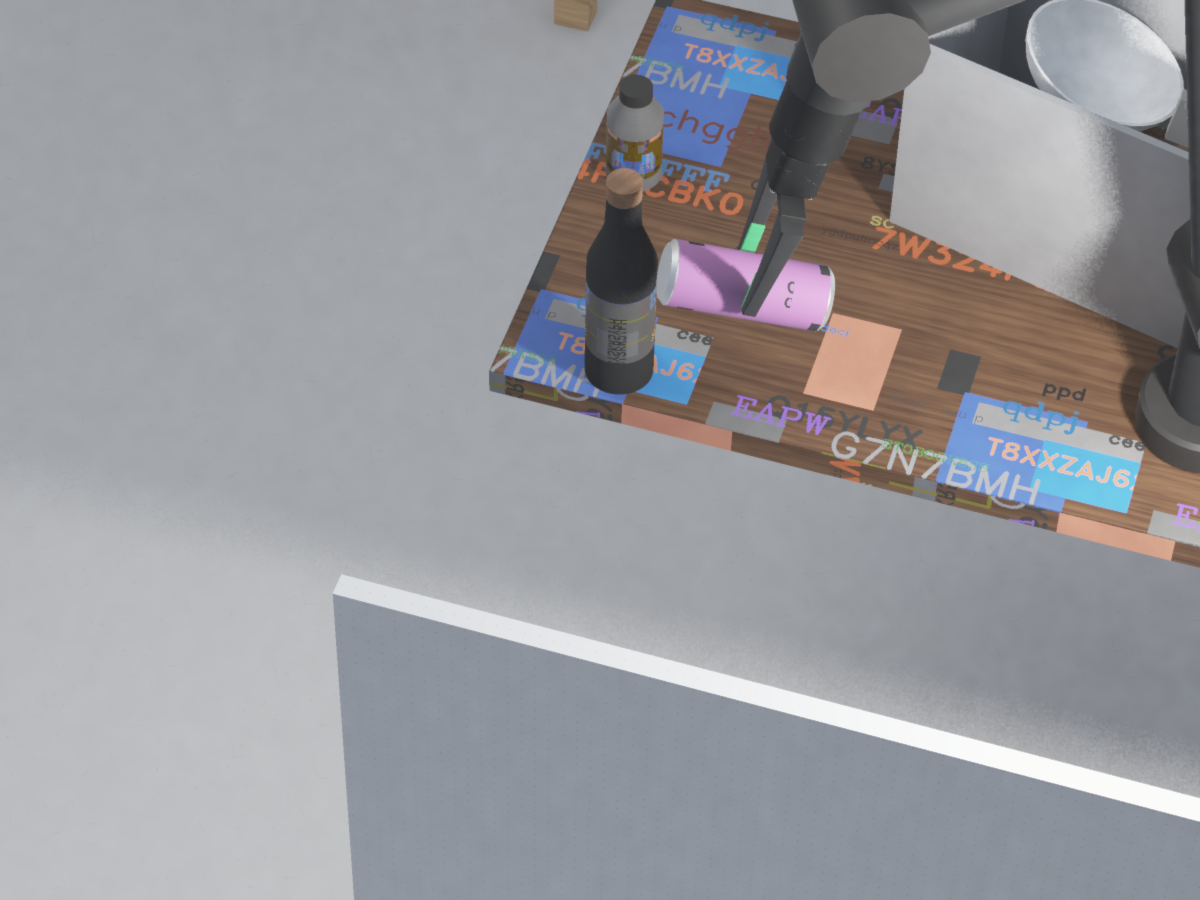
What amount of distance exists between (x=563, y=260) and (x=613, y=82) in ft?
4.66

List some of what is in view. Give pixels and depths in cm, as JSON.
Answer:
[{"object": "bowl", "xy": [1103, 62], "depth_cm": 310.7}]

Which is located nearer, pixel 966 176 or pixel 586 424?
pixel 966 176

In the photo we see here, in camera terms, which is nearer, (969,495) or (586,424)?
(969,495)

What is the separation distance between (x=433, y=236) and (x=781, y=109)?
1730 millimetres

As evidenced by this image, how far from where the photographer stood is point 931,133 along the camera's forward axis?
10.071 ft

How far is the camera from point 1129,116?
307.5cm

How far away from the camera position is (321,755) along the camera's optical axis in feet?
12.61

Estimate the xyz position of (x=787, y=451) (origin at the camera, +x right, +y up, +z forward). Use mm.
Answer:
(160, -1, 3014)

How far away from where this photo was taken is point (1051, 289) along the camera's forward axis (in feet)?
10.24

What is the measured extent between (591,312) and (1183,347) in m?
0.50

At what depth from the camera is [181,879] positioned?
12.261ft

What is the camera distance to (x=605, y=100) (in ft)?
14.78

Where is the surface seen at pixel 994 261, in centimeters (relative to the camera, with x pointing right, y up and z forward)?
(35.1, 16.8, 313.7)

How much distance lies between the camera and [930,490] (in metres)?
2.99

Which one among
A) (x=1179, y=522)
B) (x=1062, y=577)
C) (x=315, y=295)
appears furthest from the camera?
(x=315, y=295)

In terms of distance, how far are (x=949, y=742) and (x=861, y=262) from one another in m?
0.61

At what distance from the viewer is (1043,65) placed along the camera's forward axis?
3.08m
